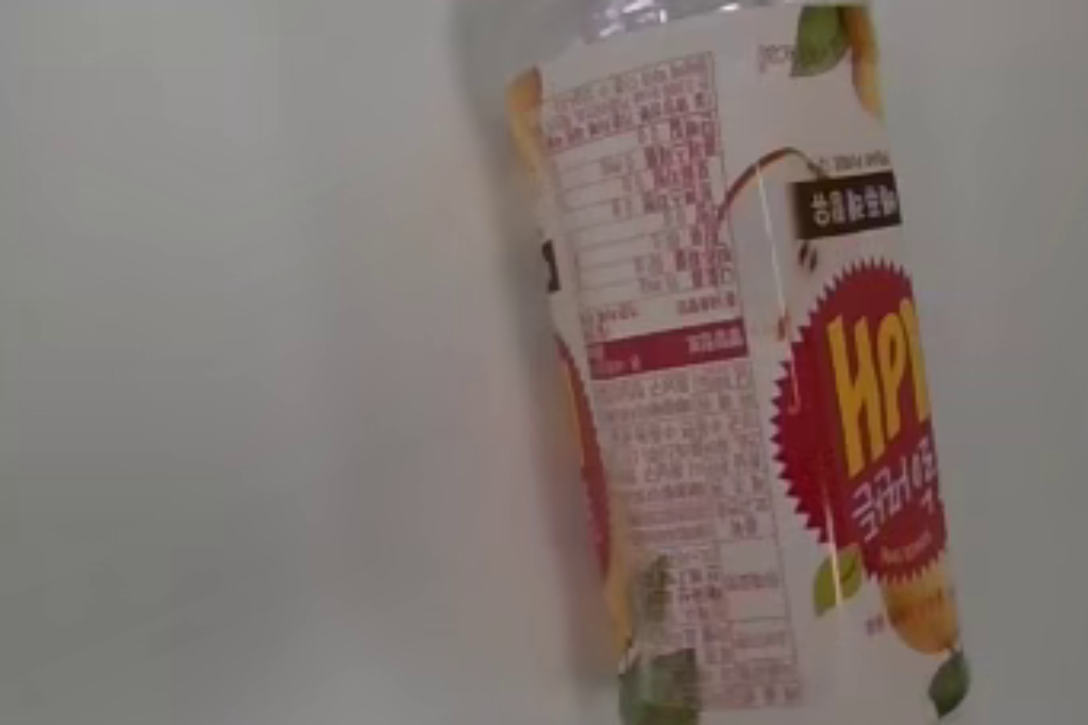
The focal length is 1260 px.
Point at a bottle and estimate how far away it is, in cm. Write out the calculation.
Pixel: (735, 324)
Edge pixels: (593, 519), (936, 462)
Size in pixels = √((936 − 593)² + (519 − 462)²) = 348 px
True size ≈ 6.4 cm
Distance from the camera = focal length × true size / size in pixels = 1260 × 6.4 / 348 = 23.2 cm
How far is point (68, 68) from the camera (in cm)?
23.1
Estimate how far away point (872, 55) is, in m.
0.221
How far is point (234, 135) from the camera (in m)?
0.243
